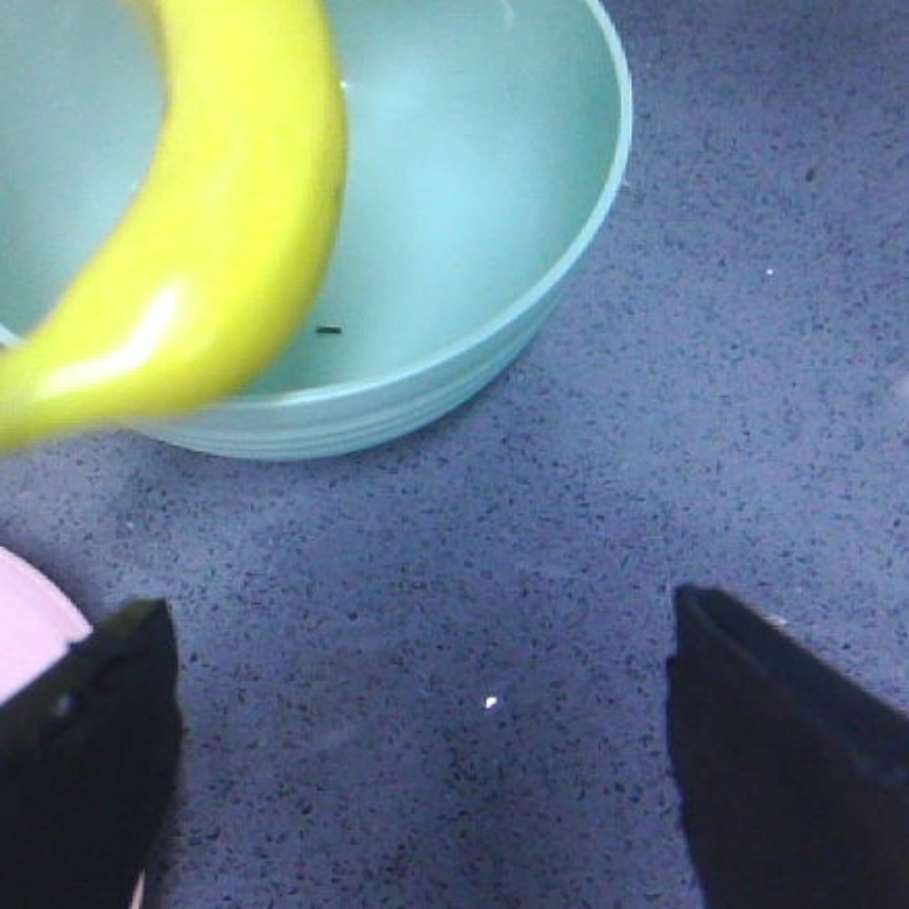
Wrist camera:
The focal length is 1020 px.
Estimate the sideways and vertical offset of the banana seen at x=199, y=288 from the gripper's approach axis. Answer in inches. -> 1.5 inches left; 1.2 inches up
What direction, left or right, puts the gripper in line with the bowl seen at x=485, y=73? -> right
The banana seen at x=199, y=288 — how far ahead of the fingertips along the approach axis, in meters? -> about 0.083 meters
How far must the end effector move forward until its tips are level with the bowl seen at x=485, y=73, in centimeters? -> about 25.1 centimeters
